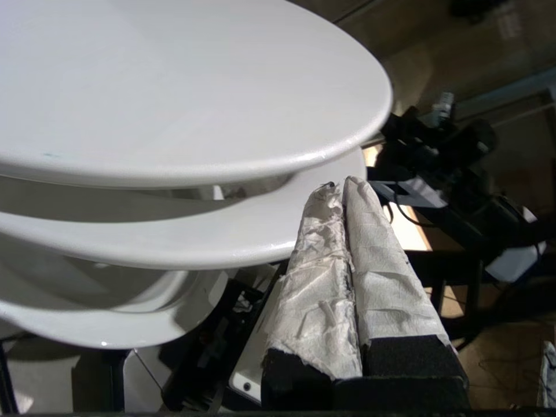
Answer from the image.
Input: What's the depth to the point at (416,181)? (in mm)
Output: 624
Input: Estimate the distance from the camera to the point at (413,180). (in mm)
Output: 624
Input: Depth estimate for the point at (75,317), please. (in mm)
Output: 452
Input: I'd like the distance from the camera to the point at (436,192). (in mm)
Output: 627
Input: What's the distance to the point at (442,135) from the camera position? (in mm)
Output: 582
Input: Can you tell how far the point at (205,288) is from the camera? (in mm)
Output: 563
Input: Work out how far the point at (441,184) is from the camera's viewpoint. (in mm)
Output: 619
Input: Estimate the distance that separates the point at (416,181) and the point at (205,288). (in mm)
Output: 385
